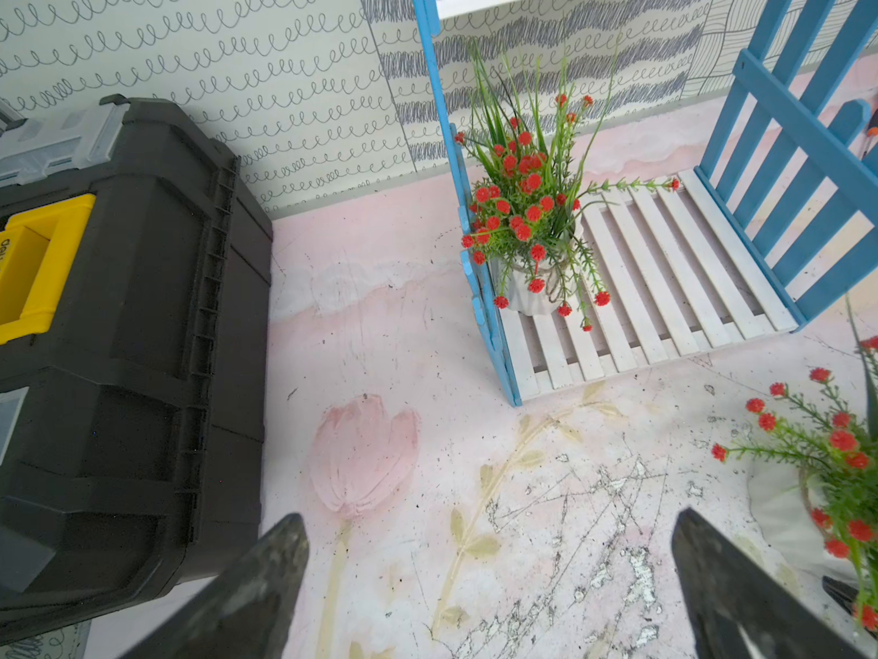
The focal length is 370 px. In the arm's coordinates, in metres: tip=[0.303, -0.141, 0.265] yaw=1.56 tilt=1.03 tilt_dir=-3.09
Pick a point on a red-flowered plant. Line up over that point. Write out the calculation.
Red-flowered plant: at (520, 194)
Where the gripper would land: (524, 559)
Gap right in the image ≈ 0.013 m
Gap up in the image ≈ 0.189 m
Image right, in the arm's axes = (cos(yaw), sin(yaw)) = (cos(1.56), sin(1.56)) = (0.011, 1.000)
Image up, in the arm's axes = (-sin(yaw), cos(yaw)) = (-1.000, 0.011)
Move = gap right * image right + gap up * image up = 0.013 * (0.011, 1.000) + 0.189 * (-1.000, 0.011) = (-0.189, 0.015) m
New position = tip + move = (0.303, -0.141) + (-0.189, 0.015) = (0.114, -0.126) m
Distance to move = sqrt((-0.189)^2 + 0.015^2) = 0.190 m
Lined up before moving (within 0.02 m)? 0.190 >= 0.02, so no
